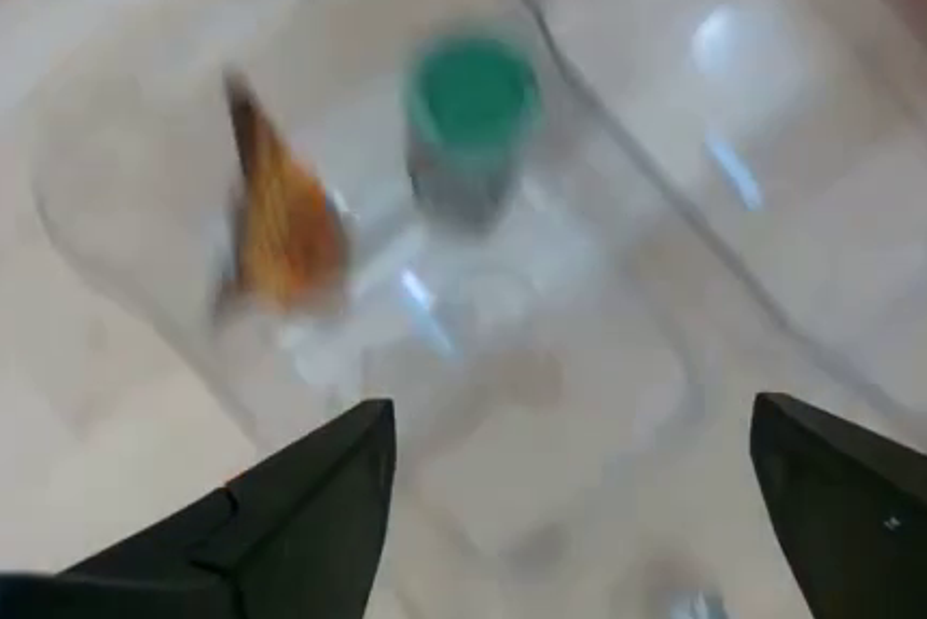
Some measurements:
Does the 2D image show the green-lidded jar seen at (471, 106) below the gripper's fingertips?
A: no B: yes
A
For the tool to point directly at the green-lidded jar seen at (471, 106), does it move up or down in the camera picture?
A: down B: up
B
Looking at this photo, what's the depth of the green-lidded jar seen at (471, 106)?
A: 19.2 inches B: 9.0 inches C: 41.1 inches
B
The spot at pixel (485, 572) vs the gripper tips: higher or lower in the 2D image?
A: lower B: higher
A
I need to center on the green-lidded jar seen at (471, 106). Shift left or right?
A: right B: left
B
